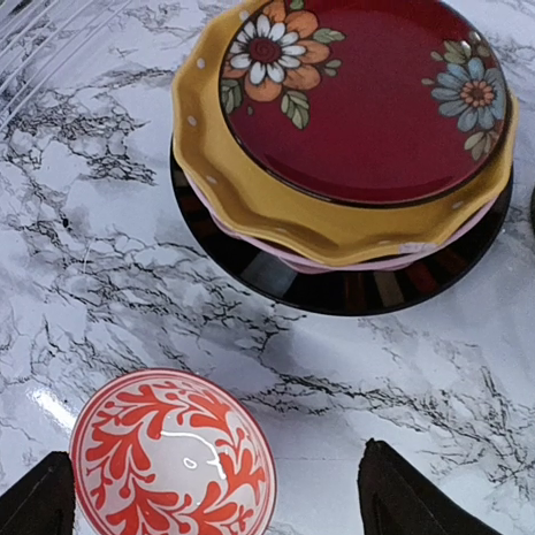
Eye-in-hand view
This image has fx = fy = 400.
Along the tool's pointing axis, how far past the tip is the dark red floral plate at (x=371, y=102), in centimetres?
14.4
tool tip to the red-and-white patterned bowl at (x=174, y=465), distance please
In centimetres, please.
14.7
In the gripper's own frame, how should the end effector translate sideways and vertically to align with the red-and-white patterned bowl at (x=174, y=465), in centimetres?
left 2.4, then down 11.7
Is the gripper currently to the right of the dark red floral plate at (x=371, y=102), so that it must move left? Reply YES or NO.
NO
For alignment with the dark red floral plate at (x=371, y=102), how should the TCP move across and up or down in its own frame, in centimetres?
right 8.3, then up 8.6
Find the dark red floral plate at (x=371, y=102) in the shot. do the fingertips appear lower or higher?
lower
